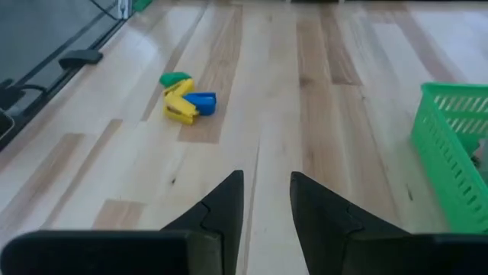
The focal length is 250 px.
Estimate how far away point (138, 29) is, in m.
0.448
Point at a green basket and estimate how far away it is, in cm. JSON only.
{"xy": [450, 153], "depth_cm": 19.0}
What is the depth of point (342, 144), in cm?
25.9
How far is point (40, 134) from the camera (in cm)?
28.0
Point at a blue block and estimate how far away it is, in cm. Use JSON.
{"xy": [202, 99], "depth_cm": 28.5}
